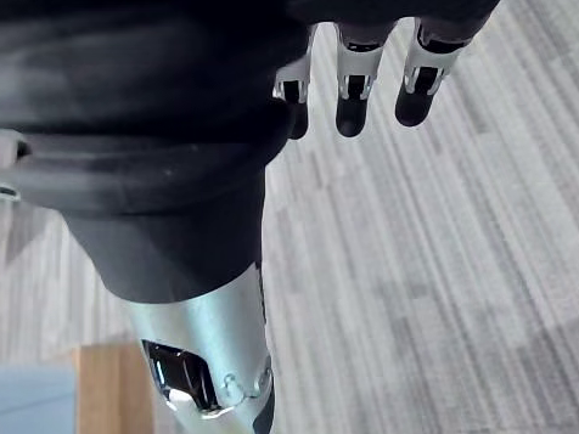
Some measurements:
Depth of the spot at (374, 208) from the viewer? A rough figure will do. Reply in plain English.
Depth: 69 centimetres.

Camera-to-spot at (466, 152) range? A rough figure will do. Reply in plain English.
Approximately 59 centimetres.

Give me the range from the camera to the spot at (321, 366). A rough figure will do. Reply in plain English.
Looks like 70 centimetres.

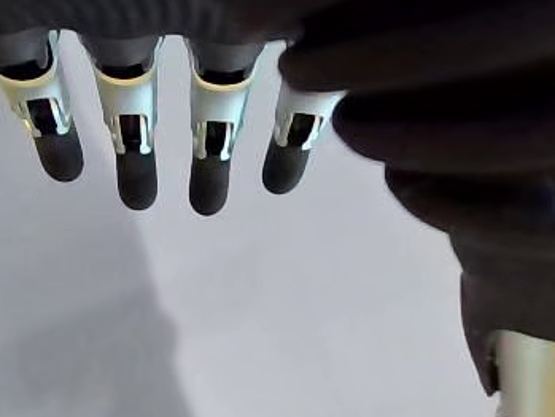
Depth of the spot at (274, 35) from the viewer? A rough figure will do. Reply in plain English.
Depth: 7 centimetres.

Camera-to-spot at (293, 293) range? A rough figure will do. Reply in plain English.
Approximately 51 centimetres.

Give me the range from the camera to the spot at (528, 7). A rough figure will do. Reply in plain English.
Looks like 5 centimetres.

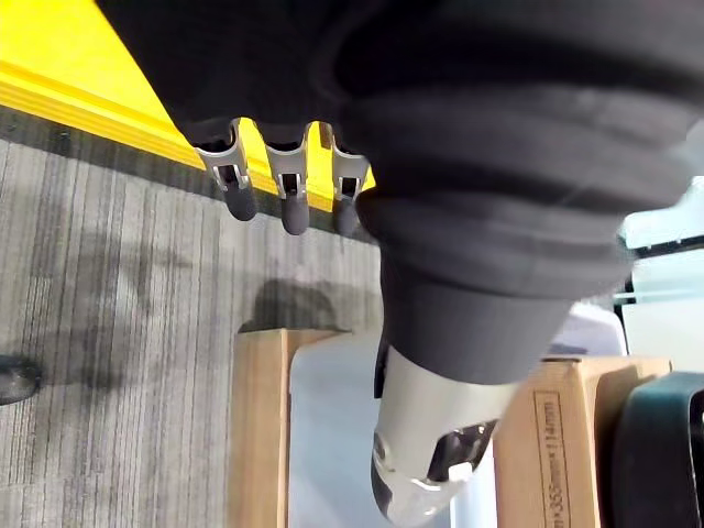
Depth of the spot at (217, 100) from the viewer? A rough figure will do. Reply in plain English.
Depth: 8 centimetres.

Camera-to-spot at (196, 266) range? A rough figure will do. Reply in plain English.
Approximately 57 centimetres.

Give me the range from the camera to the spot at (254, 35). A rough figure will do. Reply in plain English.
Looks like 6 centimetres.

